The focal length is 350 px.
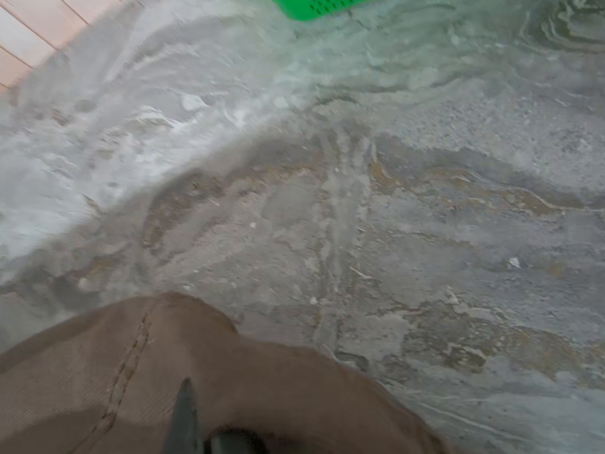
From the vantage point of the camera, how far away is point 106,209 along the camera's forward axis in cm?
40.1

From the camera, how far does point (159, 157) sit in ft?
1.28

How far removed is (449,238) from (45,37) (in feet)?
2.05

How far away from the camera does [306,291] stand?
0.33 meters

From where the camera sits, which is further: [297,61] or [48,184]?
[48,184]

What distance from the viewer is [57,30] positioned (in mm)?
472

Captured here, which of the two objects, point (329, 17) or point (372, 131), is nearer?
point (372, 131)

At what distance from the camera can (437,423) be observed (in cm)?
30.0

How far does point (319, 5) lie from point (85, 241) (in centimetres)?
37.0

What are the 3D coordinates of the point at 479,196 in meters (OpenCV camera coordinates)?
(0.126, -0.023, 0.314)

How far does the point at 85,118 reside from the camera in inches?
17.09

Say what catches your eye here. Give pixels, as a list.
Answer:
- trousers (47, 406)

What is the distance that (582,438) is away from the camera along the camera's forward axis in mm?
285

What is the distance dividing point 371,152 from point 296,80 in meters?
0.10

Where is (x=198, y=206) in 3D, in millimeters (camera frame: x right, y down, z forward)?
(-114, -21, 370)

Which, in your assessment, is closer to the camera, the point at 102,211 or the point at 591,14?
the point at 591,14

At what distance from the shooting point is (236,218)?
0.36m

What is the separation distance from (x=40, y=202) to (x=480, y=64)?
535 mm
